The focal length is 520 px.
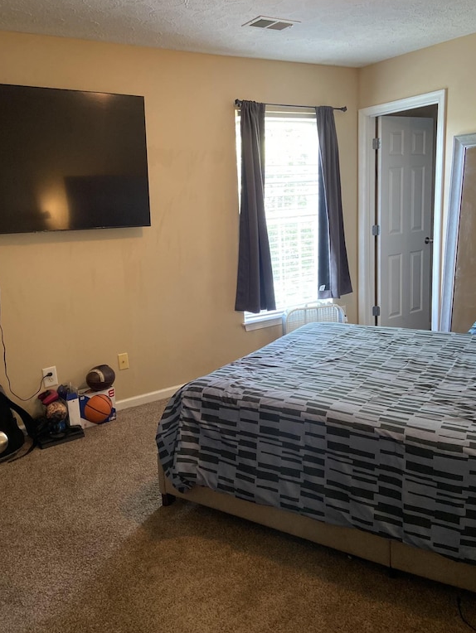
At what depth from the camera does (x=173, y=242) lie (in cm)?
384

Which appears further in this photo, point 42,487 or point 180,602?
point 42,487

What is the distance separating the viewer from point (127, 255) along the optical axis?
3.66 meters

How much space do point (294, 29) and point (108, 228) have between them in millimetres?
1793

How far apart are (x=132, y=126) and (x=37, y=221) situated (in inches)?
35.6

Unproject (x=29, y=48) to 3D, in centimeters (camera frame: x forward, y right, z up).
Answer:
(310, -127, 163)

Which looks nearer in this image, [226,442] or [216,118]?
[226,442]

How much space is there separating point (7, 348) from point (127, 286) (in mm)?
895

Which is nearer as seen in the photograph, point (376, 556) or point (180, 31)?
point (376, 556)

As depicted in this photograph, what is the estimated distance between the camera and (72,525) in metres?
2.42

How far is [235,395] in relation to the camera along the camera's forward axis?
225 centimetres

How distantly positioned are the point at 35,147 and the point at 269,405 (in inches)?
84.1

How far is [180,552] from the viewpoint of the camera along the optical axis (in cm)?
219

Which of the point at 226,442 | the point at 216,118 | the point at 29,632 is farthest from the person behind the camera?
the point at 216,118

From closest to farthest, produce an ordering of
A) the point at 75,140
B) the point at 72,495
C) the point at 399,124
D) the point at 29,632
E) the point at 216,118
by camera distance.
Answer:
the point at 29,632, the point at 72,495, the point at 75,140, the point at 216,118, the point at 399,124

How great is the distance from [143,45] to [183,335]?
2066 mm

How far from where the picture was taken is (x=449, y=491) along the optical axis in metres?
1.74

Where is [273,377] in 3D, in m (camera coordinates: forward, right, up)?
(2.41, 0.16, -0.28)

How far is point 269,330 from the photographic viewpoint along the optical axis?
14.7ft

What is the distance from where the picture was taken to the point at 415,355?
269 cm

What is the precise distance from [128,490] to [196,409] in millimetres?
716

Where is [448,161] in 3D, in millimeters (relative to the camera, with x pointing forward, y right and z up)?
(4022, 1625, 1197)

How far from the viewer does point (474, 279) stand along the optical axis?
12.8 ft
